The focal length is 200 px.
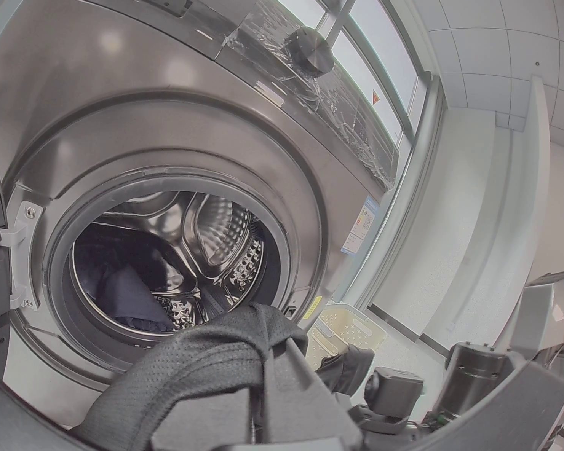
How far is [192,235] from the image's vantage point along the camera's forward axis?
0.472 meters

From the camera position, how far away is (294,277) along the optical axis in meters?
0.319

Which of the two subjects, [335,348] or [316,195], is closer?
[316,195]

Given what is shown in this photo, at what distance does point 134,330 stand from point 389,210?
2.158m

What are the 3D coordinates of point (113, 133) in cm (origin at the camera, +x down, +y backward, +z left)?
(-7.7, -11.9, 13.9)

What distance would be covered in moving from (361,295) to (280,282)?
2.019m

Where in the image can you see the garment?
(192, 370)

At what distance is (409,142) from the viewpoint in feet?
6.155

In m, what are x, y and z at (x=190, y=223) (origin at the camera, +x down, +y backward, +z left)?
(-0.002, -0.455, 0.226)

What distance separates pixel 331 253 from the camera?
33.5 cm

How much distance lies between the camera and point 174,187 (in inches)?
6.36

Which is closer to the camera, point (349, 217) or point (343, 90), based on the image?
point (343, 90)

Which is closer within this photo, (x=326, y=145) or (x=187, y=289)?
(x=326, y=145)

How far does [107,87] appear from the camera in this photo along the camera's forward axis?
96 mm

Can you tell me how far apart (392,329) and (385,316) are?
0.180m

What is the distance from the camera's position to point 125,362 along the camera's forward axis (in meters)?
0.196

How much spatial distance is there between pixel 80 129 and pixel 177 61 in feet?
0.331

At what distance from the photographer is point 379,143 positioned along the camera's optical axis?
305mm
